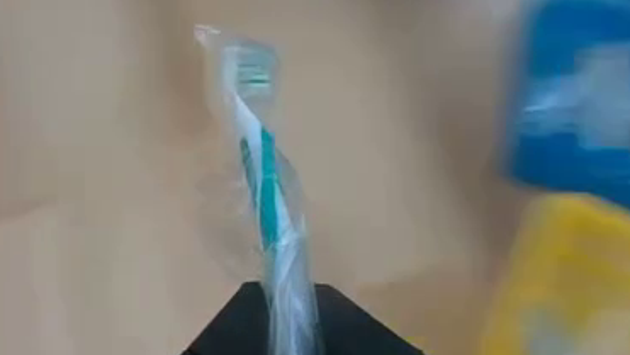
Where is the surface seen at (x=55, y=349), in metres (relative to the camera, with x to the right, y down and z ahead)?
(-0.120, 0.079, 0.238)

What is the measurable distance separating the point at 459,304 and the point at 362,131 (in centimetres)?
10.1

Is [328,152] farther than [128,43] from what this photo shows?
No

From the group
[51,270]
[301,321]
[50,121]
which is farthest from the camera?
[50,121]

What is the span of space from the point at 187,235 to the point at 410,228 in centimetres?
11.0

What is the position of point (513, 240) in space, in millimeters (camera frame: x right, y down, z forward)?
(95, 31, 281)

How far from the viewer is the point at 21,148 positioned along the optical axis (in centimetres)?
28.0

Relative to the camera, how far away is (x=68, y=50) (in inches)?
12.21

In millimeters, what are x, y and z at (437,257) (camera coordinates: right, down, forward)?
(58, 39, 274)

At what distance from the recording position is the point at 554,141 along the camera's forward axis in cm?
26.8

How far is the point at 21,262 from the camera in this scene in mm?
254

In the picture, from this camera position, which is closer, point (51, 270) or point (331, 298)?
point (331, 298)

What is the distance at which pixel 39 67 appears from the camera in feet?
0.996

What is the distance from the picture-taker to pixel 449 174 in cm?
29.4

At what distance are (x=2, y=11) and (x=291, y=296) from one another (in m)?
0.314

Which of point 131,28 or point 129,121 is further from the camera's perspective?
point 131,28

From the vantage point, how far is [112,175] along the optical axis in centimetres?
27.8

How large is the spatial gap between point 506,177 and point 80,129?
226 millimetres

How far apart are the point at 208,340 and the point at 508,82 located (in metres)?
0.283

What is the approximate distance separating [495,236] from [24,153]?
0.807 feet

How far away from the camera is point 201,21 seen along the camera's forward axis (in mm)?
325

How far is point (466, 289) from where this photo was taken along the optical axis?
26.8cm

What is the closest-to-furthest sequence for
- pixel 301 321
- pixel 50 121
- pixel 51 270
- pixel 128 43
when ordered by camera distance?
1. pixel 301 321
2. pixel 51 270
3. pixel 50 121
4. pixel 128 43
